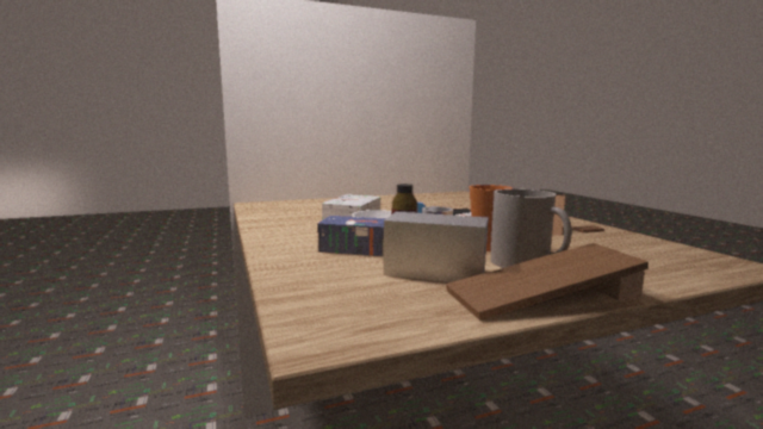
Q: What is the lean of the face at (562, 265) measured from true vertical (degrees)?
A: 80
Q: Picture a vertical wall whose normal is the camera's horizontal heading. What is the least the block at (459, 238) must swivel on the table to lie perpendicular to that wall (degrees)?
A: 73
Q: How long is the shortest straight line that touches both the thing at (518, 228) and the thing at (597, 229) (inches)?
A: 9
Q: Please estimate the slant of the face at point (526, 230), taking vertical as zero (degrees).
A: 0
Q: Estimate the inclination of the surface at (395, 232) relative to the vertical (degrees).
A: 0
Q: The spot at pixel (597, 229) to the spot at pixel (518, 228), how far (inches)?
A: 14
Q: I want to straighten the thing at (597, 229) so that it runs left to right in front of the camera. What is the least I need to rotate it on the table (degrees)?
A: 15
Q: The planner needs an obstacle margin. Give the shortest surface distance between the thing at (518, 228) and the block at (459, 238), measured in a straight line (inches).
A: 1
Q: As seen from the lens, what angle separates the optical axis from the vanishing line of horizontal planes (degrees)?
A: 11
